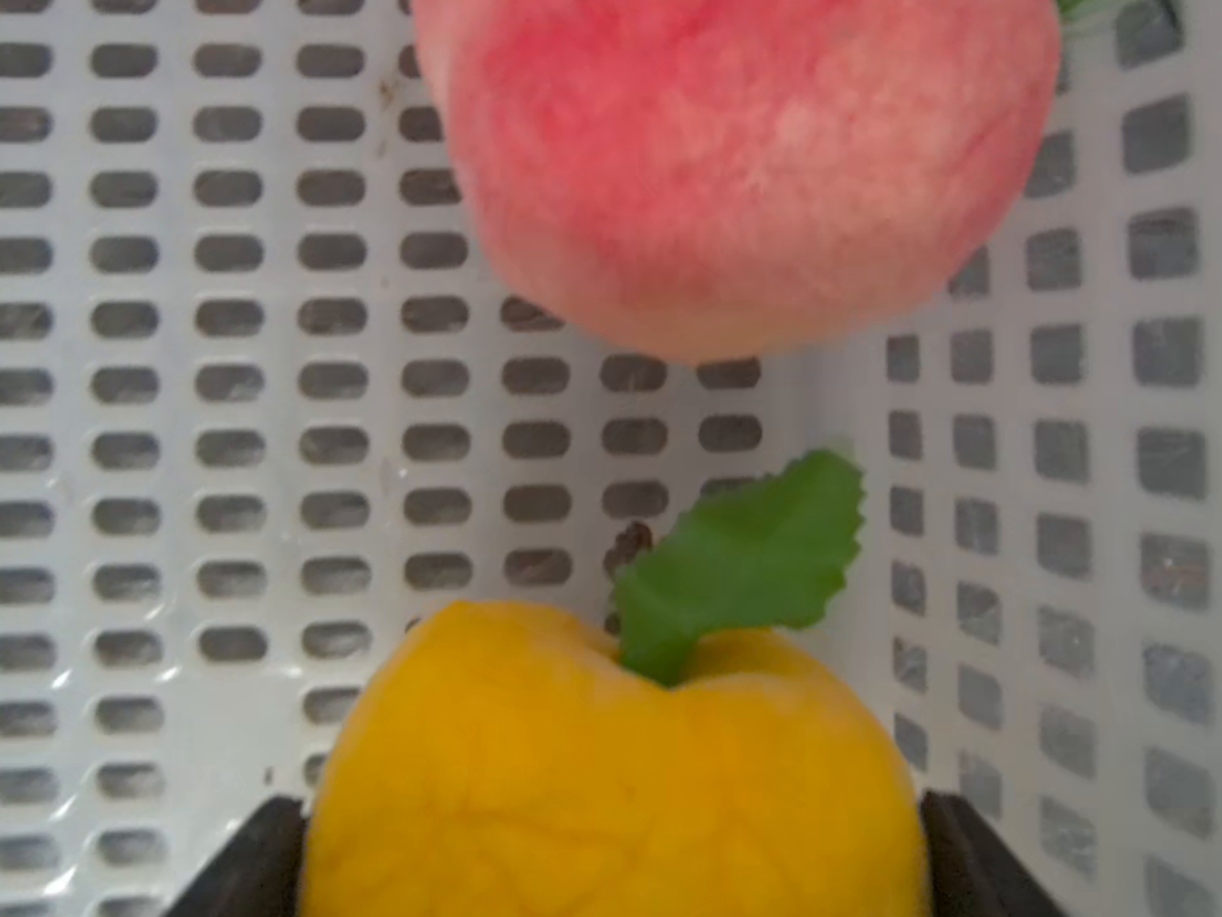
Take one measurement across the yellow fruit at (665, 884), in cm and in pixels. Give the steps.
Actual size: about 5.9 cm
Endpoints: (301, 884), (928, 884)
Size in the image = 928 - 301 = 627 px
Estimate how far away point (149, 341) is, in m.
0.140
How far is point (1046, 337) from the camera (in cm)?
10.7
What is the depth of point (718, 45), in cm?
7.8
